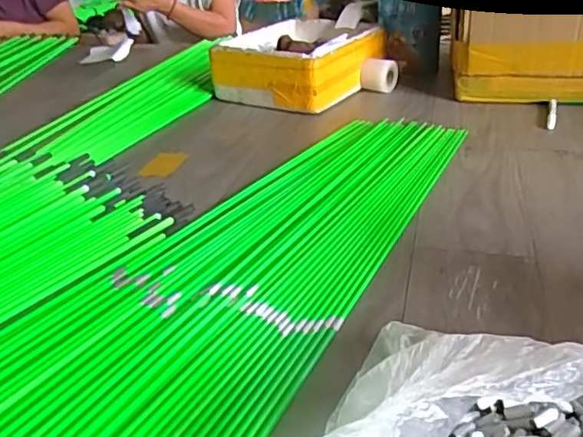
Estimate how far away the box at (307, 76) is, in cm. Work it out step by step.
Opposite edges: (209, 55), (384, 55)
Actual size ≈ 34.1 cm
Apparent size = 384 - 209 = 175 px
Focal length ≈ 590 px
Depth = focal length * actual size / apparent size = 590 * 34.1 / 175 = 115.0 cm
